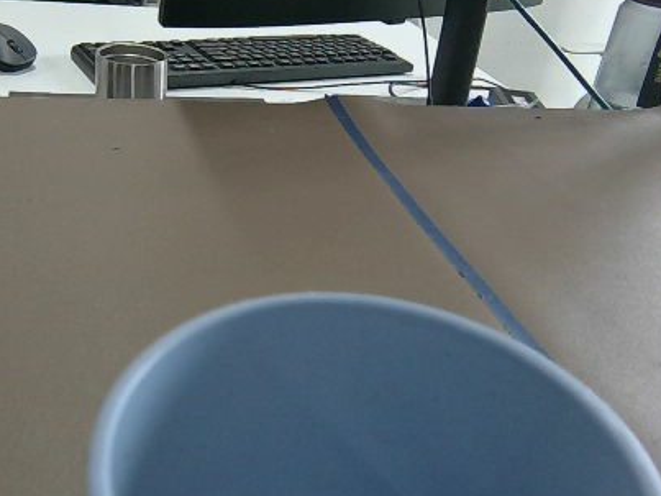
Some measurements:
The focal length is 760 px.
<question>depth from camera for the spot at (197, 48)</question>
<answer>about 98 centimetres</answer>
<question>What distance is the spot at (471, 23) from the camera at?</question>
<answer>about 71 centimetres</answer>
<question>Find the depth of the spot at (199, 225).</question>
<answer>about 42 centimetres</answer>
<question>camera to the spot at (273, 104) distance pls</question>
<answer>about 59 centimetres</answer>
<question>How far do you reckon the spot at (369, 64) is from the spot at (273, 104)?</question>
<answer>about 47 centimetres</answer>
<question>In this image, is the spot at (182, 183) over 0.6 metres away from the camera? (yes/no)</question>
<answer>no</answer>
